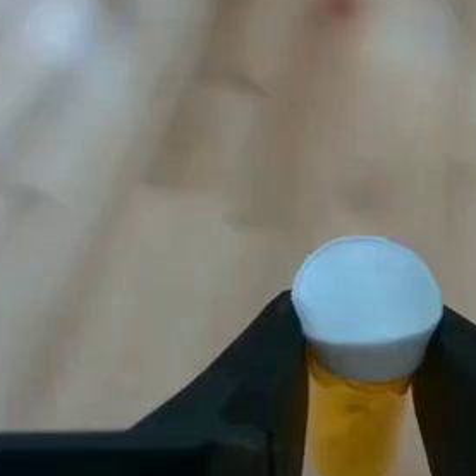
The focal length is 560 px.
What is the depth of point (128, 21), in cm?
34.0
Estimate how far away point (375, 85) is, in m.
0.27
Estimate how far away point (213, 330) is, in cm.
18.9
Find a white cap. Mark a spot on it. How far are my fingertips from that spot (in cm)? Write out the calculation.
Where the fingertips would meet: pixel (360, 317), depth ~ 11.0 cm
White cap: pixel (366, 294), depth ~ 9.1 cm
Ahead = object depth - fingertip depth = 9.1 - 11.0 = -1.9 cm
Right of the fingertips ~ -0.1 cm
Down from the fingertips ~ -0.7 cm
Distance = sqrt(ahead**2 + right**2 + down**2) = sqrt((-1.9)**2 + (-0.1)**2 + (-0.7)**2) = 2.0 cm
